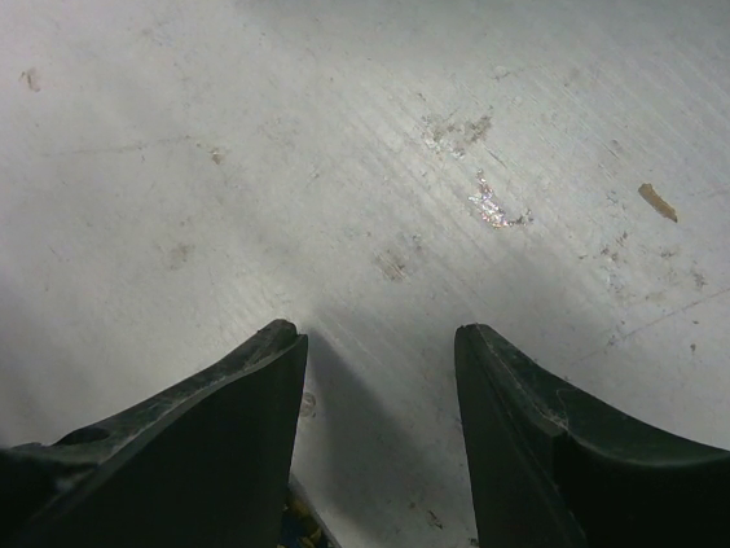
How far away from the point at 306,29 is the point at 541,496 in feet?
0.466

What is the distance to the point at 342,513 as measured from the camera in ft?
0.520

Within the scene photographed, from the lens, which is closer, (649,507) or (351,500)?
(649,507)

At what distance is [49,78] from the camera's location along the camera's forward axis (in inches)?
7.21

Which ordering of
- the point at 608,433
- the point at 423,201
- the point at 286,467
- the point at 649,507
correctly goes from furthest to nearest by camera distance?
the point at 423,201 > the point at 286,467 > the point at 608,433 > the point at 649,507

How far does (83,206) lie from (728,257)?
0.186 metres

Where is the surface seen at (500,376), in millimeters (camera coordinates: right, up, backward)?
(25, -19, -102)

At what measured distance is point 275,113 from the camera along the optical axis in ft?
0.544

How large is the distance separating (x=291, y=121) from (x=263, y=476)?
101 millimetres

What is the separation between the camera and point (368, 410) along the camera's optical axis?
158mm

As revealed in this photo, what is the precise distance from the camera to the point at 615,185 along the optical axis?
0.472 feet

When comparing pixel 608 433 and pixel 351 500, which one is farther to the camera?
pixel 351 500

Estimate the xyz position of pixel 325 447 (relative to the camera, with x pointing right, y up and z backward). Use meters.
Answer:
(-0.011, -0.049, -0.160)

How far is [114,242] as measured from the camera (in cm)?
17.7

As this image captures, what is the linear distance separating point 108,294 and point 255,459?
0.100 m

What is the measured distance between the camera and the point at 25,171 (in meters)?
0.185

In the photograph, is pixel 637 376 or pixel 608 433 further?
pixel 637 376

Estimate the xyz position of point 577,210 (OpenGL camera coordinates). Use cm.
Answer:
(5.6, 1.7, -14.6)

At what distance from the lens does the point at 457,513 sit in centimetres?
15.1

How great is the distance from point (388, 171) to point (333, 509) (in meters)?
0.096

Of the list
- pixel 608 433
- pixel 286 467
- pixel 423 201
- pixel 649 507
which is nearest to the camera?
pixel 649 507

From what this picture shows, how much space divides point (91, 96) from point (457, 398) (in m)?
0.146

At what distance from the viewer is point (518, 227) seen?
14.9 centimetres
